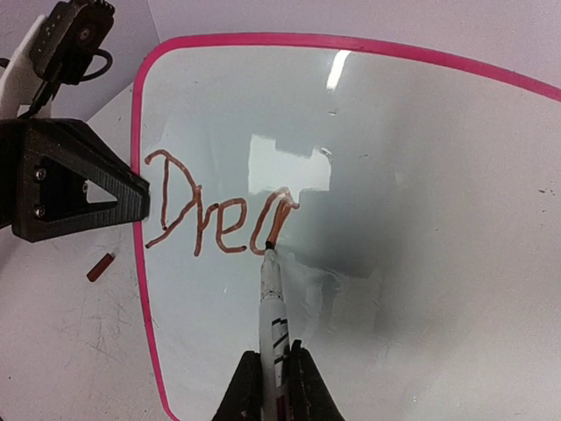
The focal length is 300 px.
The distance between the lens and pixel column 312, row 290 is 0.143 m.
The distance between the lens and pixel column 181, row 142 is 0.136 m.
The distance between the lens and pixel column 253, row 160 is 0.130 m.
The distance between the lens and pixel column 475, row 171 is 0.108 m.
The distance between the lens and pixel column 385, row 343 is 0.143 m.
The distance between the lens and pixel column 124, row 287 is 0.326 m.
